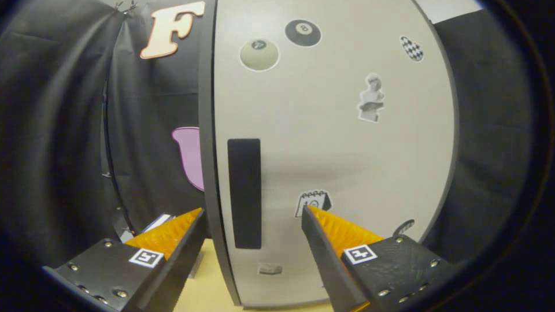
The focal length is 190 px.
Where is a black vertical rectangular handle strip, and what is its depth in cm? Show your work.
Location: (244, 192)
Opposite edges: (230, 194), (261, 193)
Apparent size = sqrt((261 - 230)**2 + (194 - 193)**2) = 31 px
Physical size ~ 3.3 cm
Distance = focal length * physical size / apparent size = 190 * 3.3 / 31 = 20.2 cm
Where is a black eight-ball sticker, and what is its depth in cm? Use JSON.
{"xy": [303, 32], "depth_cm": 18.1}
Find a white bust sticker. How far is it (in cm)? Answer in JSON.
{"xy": [371, 99], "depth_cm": 18.1}
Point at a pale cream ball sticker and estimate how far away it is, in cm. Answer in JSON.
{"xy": [259, 55], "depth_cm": 18.7}
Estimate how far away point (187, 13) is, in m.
0.60
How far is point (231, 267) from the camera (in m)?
0.22
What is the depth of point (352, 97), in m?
0.18
